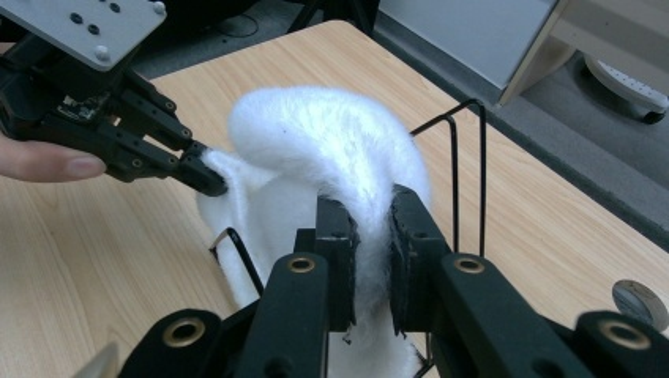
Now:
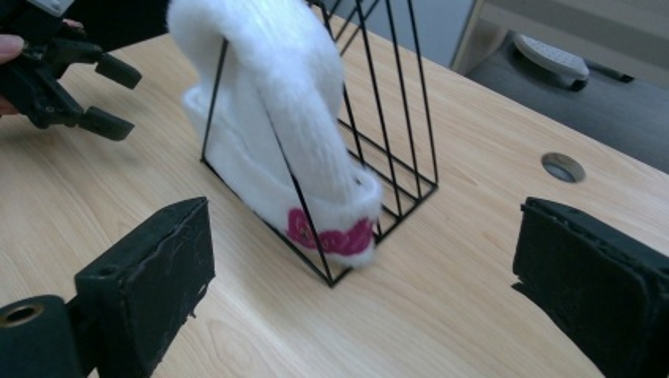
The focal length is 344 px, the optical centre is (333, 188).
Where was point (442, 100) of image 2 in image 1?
[498, 185]
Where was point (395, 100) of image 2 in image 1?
[442, 180]
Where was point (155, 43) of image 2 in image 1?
[184, 76]
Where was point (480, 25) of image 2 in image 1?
[549, 42]
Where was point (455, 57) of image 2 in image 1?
[514, 74]
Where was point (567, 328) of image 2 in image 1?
on the gripper
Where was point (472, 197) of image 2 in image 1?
hidden
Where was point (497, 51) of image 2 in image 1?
[563, 66]
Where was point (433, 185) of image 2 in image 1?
hidden
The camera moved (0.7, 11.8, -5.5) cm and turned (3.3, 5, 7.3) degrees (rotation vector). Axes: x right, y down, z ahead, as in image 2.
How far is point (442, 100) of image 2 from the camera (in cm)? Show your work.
Match in image 1: (498, 185)
Lens distortion: small
Without the rotation = (498, 185) rotated by (-3.3, -5, -7.3) degrees = (462, 186)
Shift in y = 186 - 100 = 86 px
Pixels from centre = 186 - 188 = -2 px
Depth = (focal length * move down - pixels from centre * move ahead) / shift = (344 * 11.8 - (-2) * (-5.5)) / 86 = (4059.2 - 11) / 86 = 4048.2 / 86 = 47.1 cm
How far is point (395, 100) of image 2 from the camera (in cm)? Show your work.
Match in image 1: (442, 180)
Lens distortion: small
Without the rotation = (442, 180) rotated by (-3.3, -5, -7.3) degrees = (409, 188)
Shift in y = 188 - 100 = 88 px
Pixels from centre = 188 - 188 = 0 px
Depth = (focal length * move down - pixels from centre * move ahead) / shift = (344 * 11.8 - 0 * (-5.5)) / 88 = (4059.2 - 0) / 88 = 4059.2 / 88 = 46.1 cm
